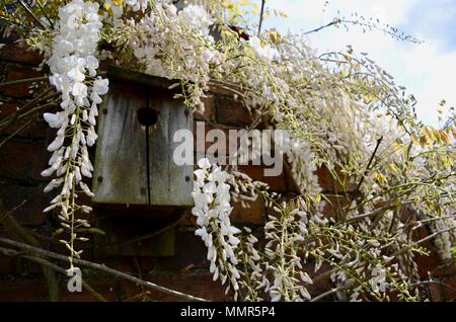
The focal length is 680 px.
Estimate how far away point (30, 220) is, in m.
1.33
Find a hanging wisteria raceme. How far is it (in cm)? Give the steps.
Location: (216, 222)
Edge pixels: (204, 158), (229, 290)
Size in pixels = sqrt((229 - 204)^2 + (290 - 158)^2) = 134 px
Physical size ≈ 21.4 cm
Distance from the camera = focal length * physical size / size in pixels = 680 * 21.4 / 134 = 108.6 cm
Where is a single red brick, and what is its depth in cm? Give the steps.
Location: (180, 285)
Edge pixels: (122, 285), (224, 288)
Size in pixels = sqrt((224 - 122)^2 + (288 - 285)^2) = 102 px
Physical size ≈ 21.4 cm
Distance from the camera = focal length * physical size / size in pixels = 680 * 21.4 / 102 = 142.7 cm
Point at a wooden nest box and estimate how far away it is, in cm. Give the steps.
Location: (141, 144)
Edge pixels: (137, 72), (144, 206)
Size in pixels = sqrt((144 - 137)^2 + (206 - 72)^2) = 134 px
Physical size ≈ 23.8 cm
Distance from the camera = focal length * physical size / size in pixels = 680 * 23.8 / 134 = 120.8 cm
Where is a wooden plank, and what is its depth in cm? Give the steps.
Location: (121, 149)
Edge pixels: (119, 203), (123, 84)
Size in pixels = sqrt((123 - 119)^2 + (203 - 84)^2) = 119 px
Physical size ≈ 20.8 cm
Distance from the camera = focal length * physical size / size in pixels = 680 * 20.8 / 119 = 118.9 cm
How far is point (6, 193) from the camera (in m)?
1.32
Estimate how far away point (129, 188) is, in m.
1.17
